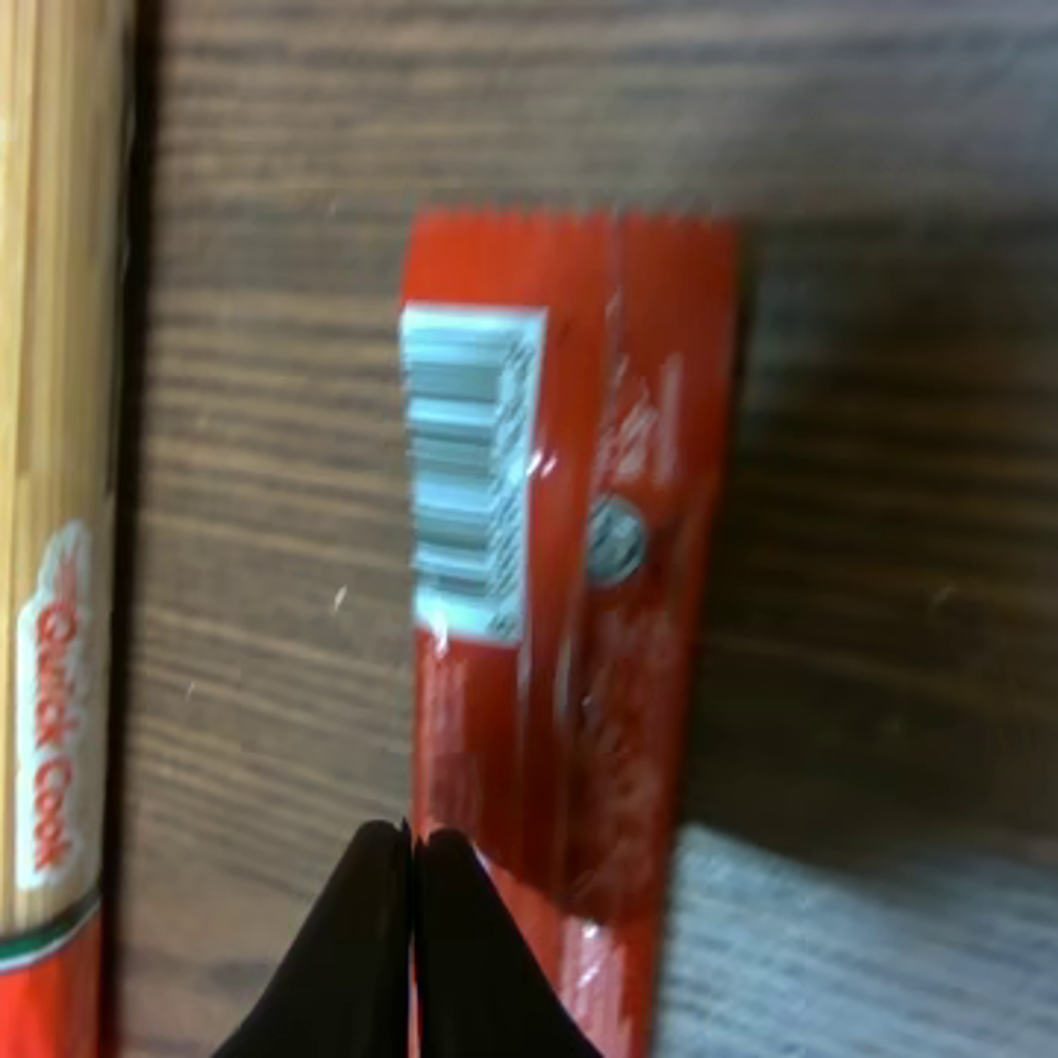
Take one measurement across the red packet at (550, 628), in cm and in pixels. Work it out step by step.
Real span: about 2.8 cm
Edges: (414, 616), (692, 642)
Span in the image = sqrt((692 - 414)^2 + (642 - 616)^2) = 279 px
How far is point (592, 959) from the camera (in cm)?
10.4
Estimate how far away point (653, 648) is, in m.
0.094
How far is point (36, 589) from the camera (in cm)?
11.4
